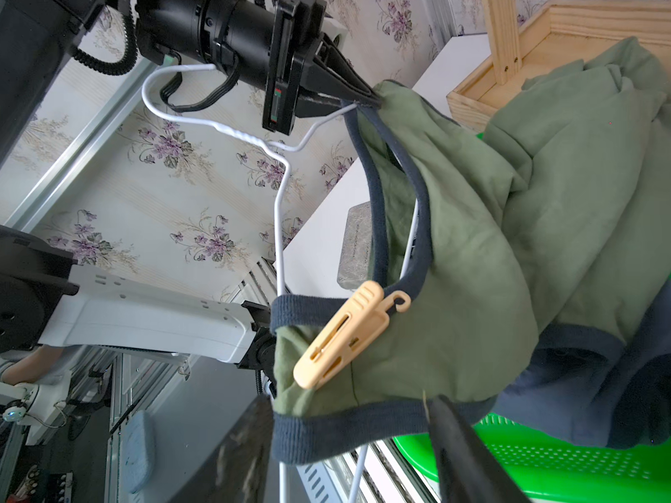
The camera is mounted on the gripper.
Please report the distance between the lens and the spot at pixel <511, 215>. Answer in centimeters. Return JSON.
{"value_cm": 26.4}
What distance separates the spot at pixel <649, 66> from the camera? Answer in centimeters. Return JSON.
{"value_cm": 31.3}
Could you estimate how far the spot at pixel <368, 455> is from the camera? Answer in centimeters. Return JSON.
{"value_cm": 37.3}
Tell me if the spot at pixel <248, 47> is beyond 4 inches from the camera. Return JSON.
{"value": true}
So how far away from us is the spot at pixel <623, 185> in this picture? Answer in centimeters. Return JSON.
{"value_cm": 22.3}
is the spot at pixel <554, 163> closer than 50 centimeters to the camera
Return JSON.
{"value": true}
